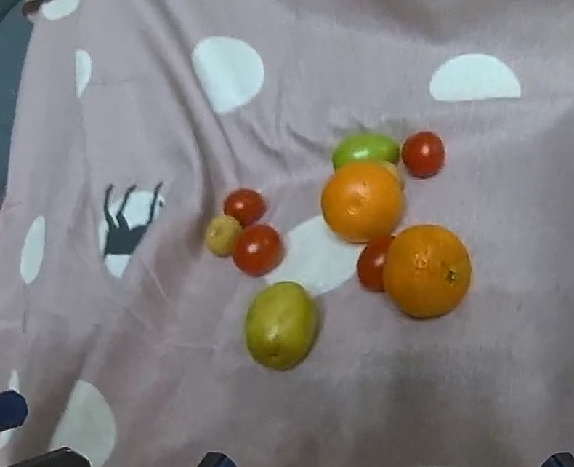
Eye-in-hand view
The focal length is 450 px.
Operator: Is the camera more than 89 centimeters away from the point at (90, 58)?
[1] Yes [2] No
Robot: 2
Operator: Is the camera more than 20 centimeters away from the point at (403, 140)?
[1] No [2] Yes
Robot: 2
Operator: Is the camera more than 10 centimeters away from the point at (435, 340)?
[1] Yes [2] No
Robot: 1
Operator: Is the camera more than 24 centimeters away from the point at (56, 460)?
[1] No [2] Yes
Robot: 1
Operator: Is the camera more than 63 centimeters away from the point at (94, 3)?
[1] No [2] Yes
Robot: 1
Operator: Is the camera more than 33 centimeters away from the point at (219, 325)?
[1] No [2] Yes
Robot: 1
